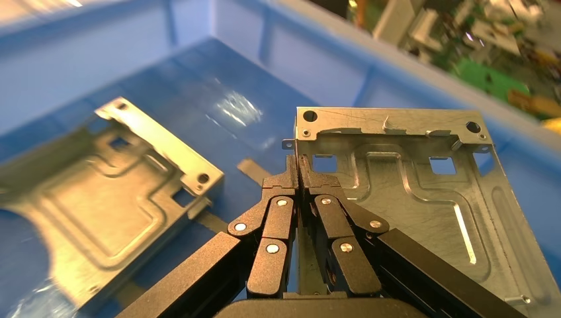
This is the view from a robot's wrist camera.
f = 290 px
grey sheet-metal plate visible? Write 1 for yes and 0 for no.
1
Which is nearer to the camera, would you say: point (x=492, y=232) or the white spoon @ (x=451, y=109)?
not found
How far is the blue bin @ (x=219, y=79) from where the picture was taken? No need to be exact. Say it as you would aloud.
eleven inches
